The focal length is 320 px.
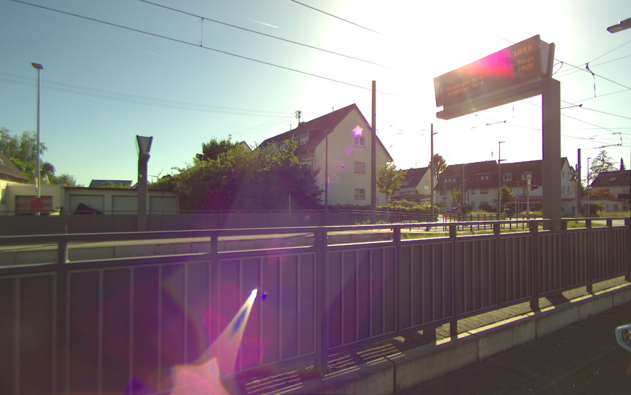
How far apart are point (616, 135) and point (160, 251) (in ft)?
95.7

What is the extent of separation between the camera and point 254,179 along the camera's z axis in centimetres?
2365

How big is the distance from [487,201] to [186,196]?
65187mm

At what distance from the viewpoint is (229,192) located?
22.7 m

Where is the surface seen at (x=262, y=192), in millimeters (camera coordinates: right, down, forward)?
(-4189, -569, 24617)

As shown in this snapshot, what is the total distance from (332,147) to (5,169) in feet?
87.6

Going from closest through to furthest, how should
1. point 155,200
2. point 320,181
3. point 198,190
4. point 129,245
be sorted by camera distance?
point 129,245 → point 198,190 → point 155,200 → point 320,181

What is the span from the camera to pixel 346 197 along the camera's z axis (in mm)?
28366

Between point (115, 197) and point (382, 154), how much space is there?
88.7 feet

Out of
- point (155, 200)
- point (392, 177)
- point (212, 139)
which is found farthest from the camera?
point (212, 139)

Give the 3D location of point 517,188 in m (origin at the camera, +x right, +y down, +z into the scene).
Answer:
(40.18, -2.21, 65.18)

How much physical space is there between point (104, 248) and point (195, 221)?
4.08m

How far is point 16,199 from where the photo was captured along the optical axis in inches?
1021

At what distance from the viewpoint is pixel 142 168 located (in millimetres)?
11523

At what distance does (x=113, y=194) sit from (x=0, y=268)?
74.6 feet

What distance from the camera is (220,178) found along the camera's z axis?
21.9 m

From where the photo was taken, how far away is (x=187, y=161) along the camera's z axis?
83.0 feet

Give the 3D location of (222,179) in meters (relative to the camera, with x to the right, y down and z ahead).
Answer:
(-6.43, -1.33, 21.87)

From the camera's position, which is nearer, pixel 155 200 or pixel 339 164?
pixel 155 200

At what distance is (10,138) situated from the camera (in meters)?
48.2

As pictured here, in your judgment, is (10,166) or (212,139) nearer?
(10,166)

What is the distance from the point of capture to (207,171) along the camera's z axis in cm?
2201

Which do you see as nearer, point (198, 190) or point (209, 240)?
point (209, 240)
